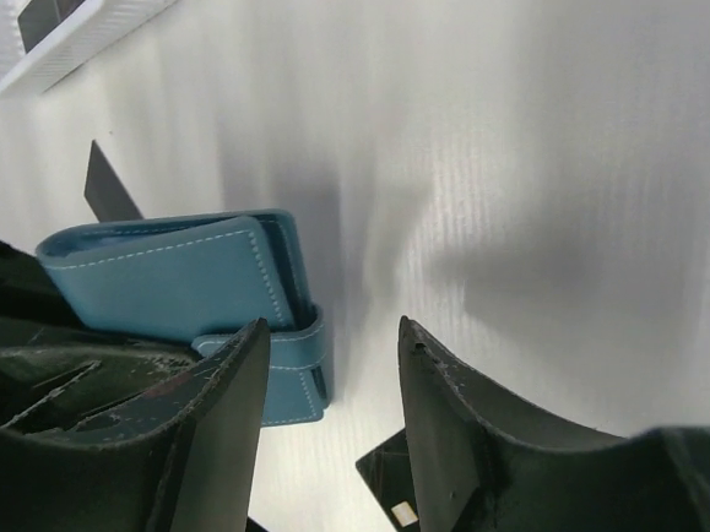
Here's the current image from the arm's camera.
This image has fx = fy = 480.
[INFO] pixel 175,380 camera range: 9.4 cm
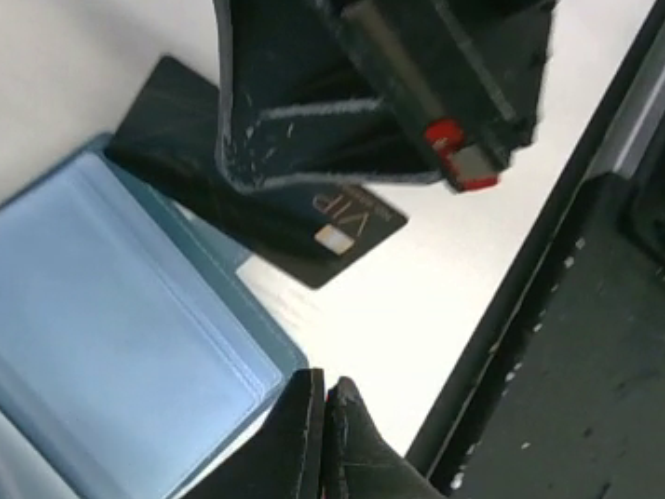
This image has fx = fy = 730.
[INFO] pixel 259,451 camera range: 9.9 cm
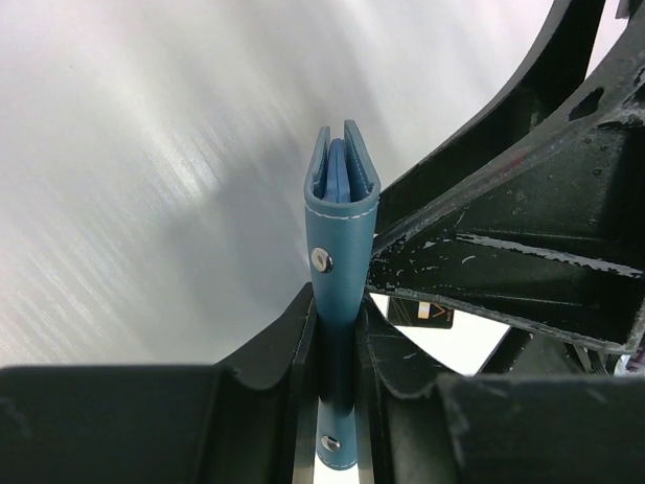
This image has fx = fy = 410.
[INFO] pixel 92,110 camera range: 15.4 cm
